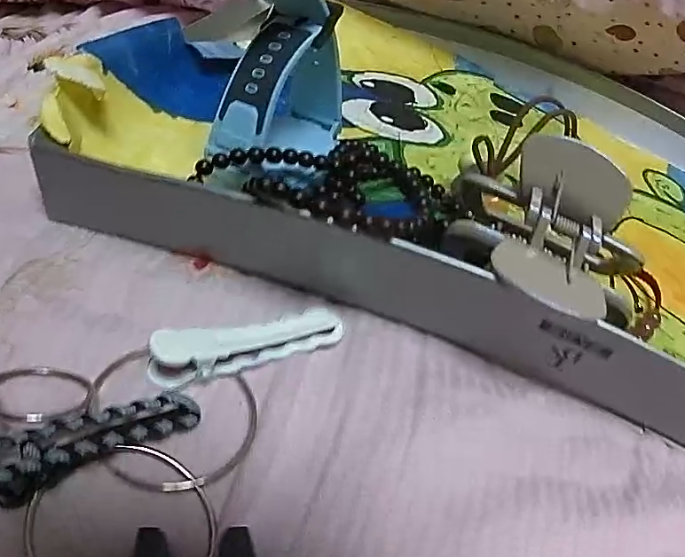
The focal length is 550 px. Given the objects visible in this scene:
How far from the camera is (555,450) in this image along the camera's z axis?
14.1cm

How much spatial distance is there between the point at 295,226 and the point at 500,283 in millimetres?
56

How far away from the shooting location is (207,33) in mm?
275

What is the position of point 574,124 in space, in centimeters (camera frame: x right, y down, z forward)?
(14.5, -9.8, 30.5)

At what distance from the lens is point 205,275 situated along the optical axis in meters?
0.167

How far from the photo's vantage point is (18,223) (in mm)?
172

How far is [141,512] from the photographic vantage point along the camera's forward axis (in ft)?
0.344

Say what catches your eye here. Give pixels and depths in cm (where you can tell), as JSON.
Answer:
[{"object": "bead bracelet", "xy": [342, 176]}, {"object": "blue watch", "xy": [280, 65], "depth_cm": 17.2}, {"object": "black woven clip", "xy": [87, 444], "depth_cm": 11.1}, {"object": "largest ring", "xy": [118, 530]}]

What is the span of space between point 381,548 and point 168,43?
0.235m

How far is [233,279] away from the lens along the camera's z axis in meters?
0.167

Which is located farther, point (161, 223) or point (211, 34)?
point (211, 34)

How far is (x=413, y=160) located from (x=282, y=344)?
0.126 metres

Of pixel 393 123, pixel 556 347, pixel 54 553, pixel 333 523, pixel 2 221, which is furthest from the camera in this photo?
pixel 393 123

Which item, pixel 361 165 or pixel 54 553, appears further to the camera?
pixel 361 165

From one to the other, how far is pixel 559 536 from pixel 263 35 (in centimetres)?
17.5

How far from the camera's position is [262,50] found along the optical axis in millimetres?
175

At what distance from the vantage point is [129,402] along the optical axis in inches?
4.94

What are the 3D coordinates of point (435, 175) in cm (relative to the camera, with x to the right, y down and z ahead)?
(4.1, -4.5, 23.4)
